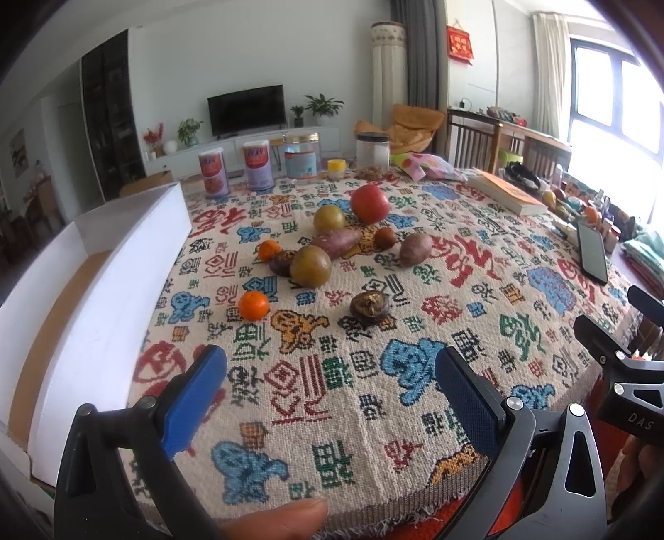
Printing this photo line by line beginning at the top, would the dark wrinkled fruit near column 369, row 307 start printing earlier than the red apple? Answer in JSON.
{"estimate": "no"}
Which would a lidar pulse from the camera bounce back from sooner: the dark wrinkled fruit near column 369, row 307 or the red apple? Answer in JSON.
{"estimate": "the dark wrinkled fruit"}
